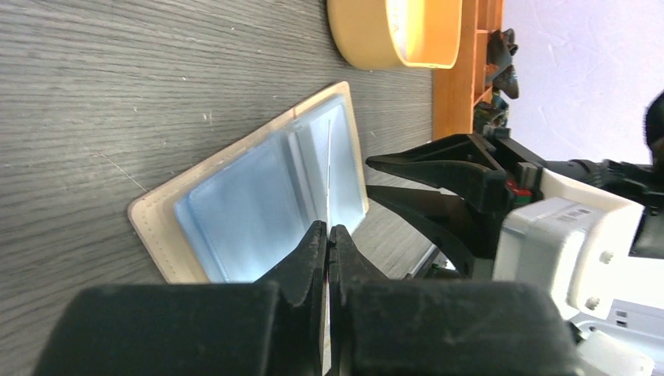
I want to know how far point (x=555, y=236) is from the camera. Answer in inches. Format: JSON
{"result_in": 4.5}
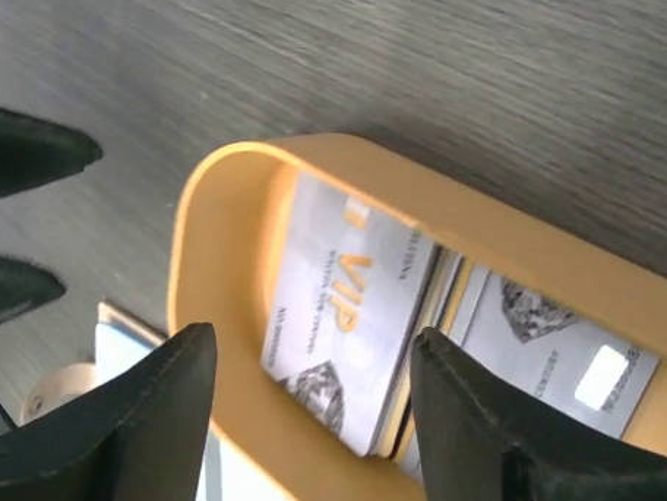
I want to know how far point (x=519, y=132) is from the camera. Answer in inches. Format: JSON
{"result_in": 6.4}
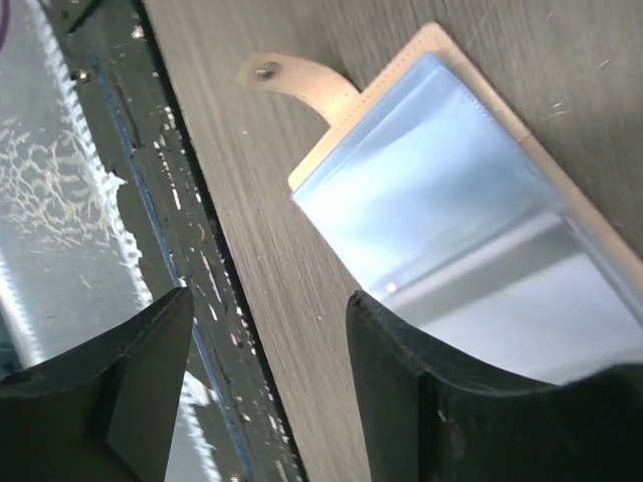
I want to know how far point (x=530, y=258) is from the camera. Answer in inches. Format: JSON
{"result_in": 6.9}
